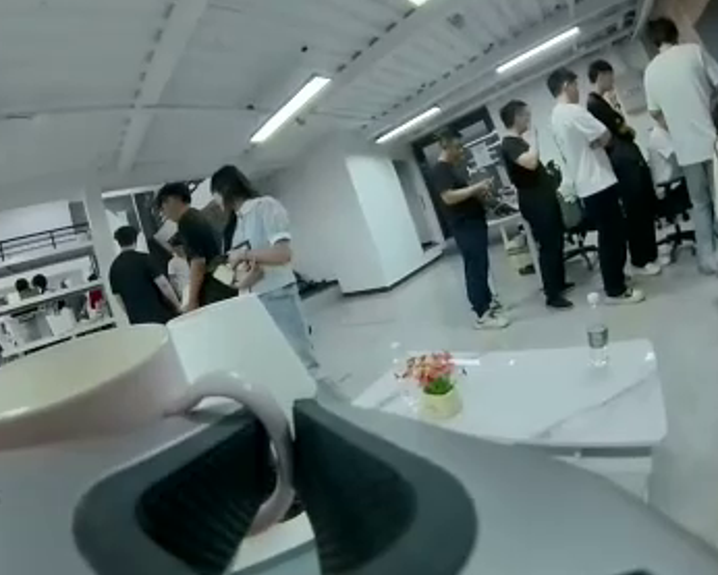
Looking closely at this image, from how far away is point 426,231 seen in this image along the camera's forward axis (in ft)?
23.046

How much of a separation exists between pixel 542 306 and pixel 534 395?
2.182 meters

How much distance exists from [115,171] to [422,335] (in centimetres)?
433.3

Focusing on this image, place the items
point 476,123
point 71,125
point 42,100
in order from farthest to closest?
point 476,123 → point 71,125 → point 42,100

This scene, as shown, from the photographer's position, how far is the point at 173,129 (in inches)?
114.43

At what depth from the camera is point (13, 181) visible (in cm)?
210.7

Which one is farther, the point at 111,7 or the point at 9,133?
the point at 9,133

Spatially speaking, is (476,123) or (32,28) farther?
(476,123)

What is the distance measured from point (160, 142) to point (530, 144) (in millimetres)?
3923

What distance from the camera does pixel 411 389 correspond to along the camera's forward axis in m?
1.235

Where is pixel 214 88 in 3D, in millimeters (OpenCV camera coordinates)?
(-1370, -2015, 2520)

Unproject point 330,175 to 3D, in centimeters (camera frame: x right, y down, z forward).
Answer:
(-45.4, -202.4, 544.7)

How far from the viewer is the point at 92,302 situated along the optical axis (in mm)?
2824

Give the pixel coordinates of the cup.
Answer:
(63, 380)

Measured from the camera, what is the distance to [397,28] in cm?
264.4

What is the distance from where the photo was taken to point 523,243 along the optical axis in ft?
13.269

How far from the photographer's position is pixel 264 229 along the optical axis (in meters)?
1.504

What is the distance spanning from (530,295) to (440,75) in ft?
11.703
